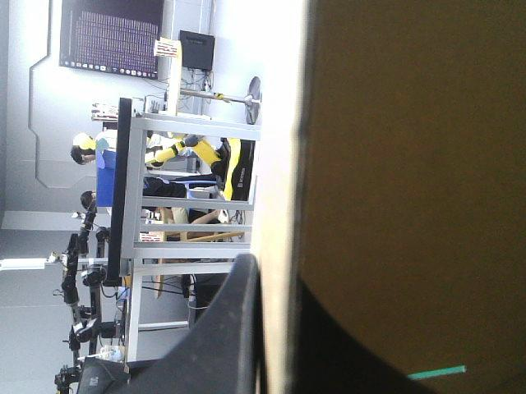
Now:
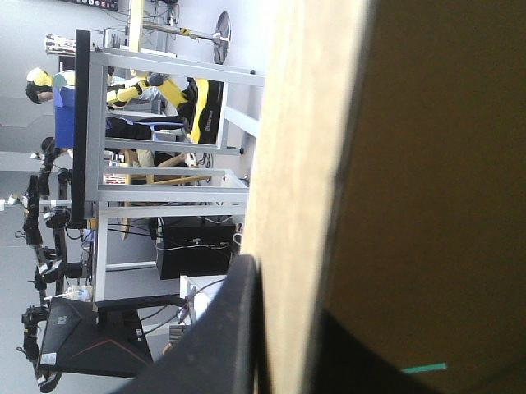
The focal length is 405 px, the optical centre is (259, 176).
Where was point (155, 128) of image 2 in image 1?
[190, 186]
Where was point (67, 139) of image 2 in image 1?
[107, 198]
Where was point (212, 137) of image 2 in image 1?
[244, 193]
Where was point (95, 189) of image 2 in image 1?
[131, 246]
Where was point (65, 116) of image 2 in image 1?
[106, 176]
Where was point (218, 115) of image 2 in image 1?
[250, 172]
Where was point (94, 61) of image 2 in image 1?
[134, 126]
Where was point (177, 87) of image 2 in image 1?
[211, 147]
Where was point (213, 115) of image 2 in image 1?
[245, 172]
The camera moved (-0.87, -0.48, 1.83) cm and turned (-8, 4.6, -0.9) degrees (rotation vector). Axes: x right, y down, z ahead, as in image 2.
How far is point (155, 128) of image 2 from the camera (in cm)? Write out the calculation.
In image 1: (190, 186)
Lens distortion: small
Without the rotation = (190, 186) rotated by (8, -4.6, 0.9) degrees = (156, 128)
Disparity in x = 156 - 155 = 1 px, too small to triangulate
Depth by eye: about 432.0 cm
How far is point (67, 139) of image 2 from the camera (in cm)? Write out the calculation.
In image 1: (107, 198)
Lens distortion: small
Without the rotation = (107, 198) rotated by (8, -4.6, 0.9) degrees = (68, 138)
Disparity in x = 68 - 67 = 1 px, too small to triangulate
Depth by eye: about 205.4 cm
